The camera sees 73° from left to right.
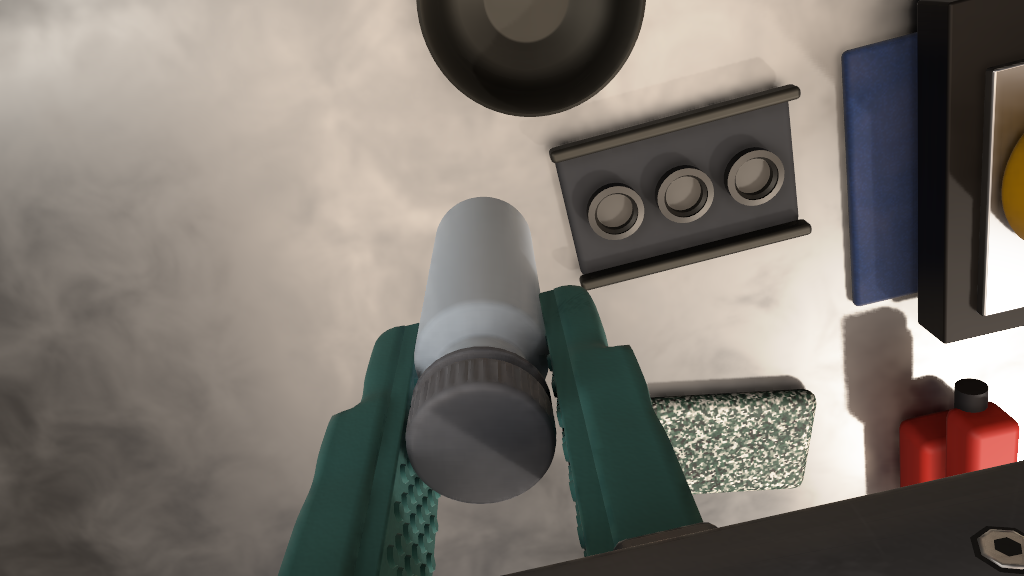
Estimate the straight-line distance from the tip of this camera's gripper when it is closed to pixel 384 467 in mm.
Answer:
51

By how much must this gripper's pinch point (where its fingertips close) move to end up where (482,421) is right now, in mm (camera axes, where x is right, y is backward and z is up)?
(0, 45, -8)

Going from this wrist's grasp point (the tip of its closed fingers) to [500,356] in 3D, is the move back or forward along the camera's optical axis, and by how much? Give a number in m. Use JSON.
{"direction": "back", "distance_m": 0.039}

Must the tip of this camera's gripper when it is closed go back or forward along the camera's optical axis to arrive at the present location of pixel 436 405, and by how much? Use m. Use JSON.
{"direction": "back", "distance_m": 0.047}

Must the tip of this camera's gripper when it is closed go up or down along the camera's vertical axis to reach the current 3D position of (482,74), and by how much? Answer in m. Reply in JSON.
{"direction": "up", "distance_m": 0.136}

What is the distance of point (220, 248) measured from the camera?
0.463m

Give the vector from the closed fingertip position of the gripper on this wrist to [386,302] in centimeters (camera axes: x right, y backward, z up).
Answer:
(-8.3, -33.3, 0.3)

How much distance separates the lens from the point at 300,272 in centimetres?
47.3

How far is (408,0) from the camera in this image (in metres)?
0.405

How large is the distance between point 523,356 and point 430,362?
0.056 feet

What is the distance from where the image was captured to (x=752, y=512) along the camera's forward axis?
0.580 m

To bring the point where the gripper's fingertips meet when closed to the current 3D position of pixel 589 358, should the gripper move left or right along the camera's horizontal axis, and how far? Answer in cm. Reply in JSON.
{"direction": "right", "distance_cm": 1.8}

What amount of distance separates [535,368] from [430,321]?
0.024 metres

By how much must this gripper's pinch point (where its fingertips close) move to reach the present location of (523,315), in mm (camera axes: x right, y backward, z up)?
(7, 24, 8)

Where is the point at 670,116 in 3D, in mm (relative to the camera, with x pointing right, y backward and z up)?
(98, -428, 106)

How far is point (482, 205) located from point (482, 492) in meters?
0.083

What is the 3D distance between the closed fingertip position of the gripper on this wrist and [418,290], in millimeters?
336

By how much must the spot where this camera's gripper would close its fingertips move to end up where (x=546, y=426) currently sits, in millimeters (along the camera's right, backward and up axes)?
(10, 45, -9)

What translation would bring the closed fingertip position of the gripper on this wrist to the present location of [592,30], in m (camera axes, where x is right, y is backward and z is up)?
(0.051, -0.249, 0.161)

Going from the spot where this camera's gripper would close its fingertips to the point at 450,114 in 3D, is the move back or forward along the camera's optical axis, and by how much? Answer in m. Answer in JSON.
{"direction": "forward", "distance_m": 0.281}
